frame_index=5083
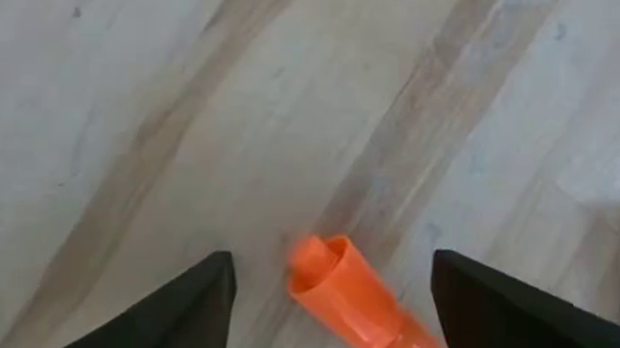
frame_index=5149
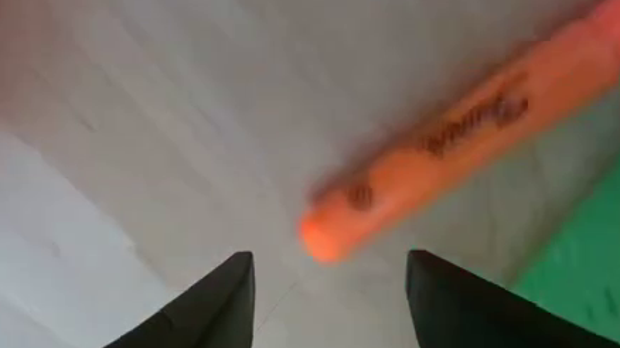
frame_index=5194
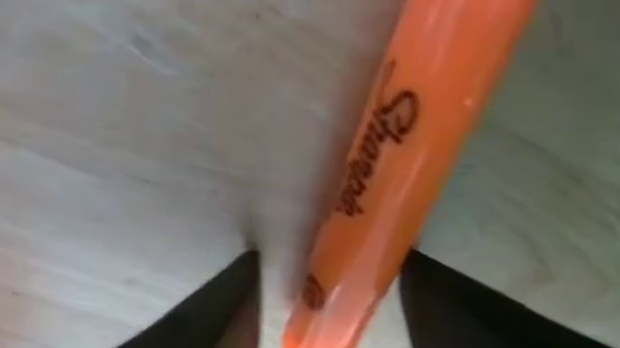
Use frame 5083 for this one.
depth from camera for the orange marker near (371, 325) 3.9 inches
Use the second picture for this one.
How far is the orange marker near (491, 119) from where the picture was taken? 4.6 inches
